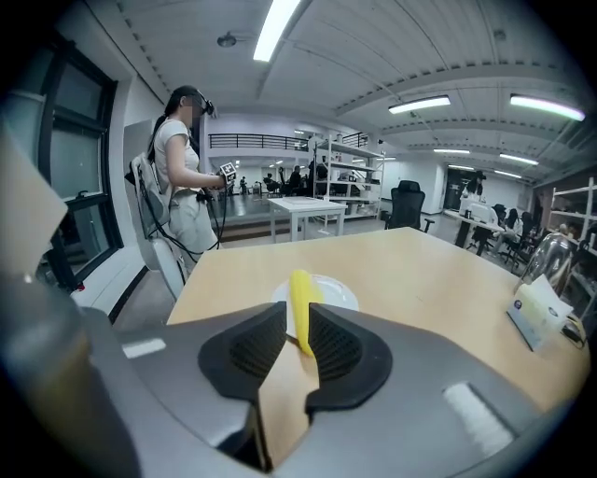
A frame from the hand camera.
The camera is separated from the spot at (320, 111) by 2.7 m.
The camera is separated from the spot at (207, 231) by 0.7 m.
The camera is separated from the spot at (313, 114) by 2.7 m.
